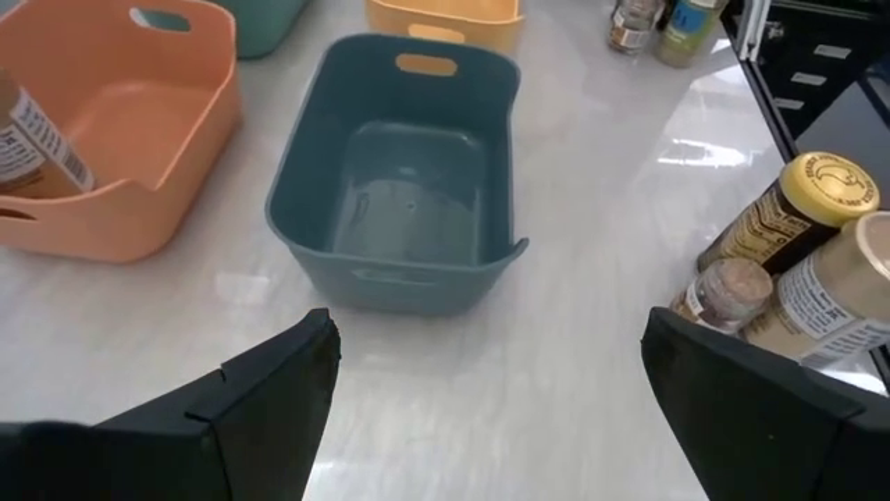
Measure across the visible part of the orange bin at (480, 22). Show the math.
True span ≈ 12.5 cm
Opposite edges: (373, 27), (520, 27)
Span in pixels = 520 − 373 = 147 px
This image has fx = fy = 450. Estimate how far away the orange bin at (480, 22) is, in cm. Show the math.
Depth = focal length × true span ÷ span in pixels = 450 × 12.5 ÷ 147 = 38.3 cm
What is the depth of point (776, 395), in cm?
6.7
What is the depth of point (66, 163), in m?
0.28
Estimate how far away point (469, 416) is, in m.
0.27
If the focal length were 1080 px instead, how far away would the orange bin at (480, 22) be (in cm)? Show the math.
Depth = focal length × true span ÷ span in pixels = 1080 × 12.5 ÷ 147 = 91.8 cm
